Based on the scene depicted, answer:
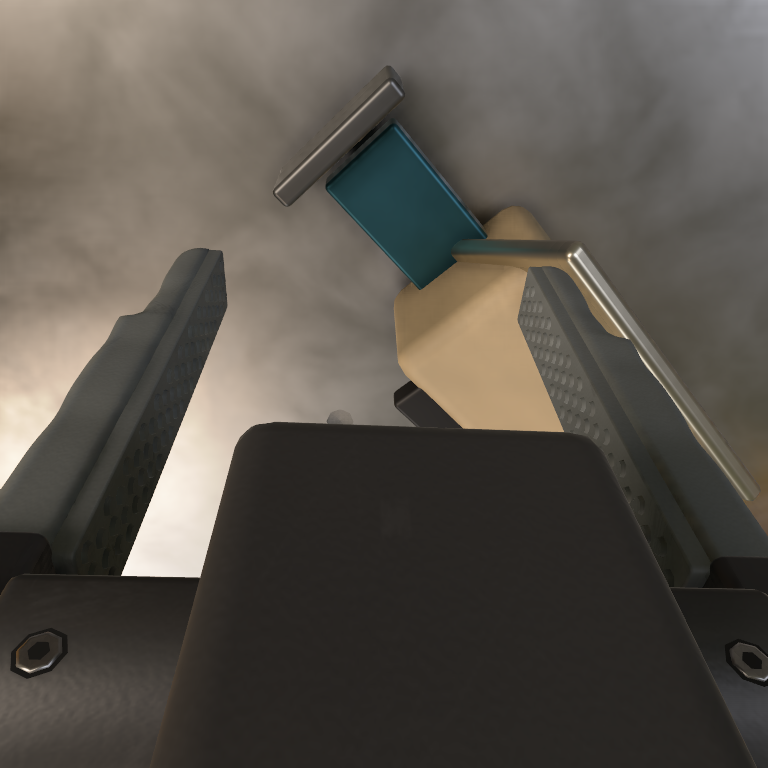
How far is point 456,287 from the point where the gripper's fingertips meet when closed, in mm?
70

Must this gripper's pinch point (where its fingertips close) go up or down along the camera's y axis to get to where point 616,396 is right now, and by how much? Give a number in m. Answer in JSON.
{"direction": "down", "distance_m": 0.029}

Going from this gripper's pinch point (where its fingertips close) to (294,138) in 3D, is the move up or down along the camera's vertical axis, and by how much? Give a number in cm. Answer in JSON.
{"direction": "up", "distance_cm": 6.8}

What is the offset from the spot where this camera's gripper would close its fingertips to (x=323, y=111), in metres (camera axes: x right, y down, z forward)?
(-0.021, -0.076, 0.062)

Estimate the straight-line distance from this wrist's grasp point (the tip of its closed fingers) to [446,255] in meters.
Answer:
0.083

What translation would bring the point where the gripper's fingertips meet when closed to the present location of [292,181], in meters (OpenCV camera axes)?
(-0.029, -0.042, 0.039)

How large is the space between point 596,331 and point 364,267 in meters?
0.148

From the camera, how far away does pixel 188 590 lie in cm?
6.2

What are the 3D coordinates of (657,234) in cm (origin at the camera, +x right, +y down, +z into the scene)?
(11.6, -6.4, 26.0)

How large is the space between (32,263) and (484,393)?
198 millimetres

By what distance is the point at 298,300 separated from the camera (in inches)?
10.77

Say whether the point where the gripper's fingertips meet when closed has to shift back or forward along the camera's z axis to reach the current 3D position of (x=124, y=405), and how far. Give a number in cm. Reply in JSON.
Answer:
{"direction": "back", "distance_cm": 6.4}

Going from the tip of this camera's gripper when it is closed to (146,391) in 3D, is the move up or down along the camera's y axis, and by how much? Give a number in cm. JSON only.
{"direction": "down", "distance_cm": 2.8}

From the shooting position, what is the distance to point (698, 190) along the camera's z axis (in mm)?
250

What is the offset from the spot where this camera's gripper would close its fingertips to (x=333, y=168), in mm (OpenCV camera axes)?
(-18, -58, 74)

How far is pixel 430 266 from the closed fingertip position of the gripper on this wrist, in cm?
8.3

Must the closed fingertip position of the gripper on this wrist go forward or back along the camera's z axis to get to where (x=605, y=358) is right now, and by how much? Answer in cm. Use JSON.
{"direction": "back", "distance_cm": 4.2}

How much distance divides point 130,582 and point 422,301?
0.629 feet

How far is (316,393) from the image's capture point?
0.995 ft

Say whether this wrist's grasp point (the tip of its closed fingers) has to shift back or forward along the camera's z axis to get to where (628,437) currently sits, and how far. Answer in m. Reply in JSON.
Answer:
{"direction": "back", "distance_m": 0.062}
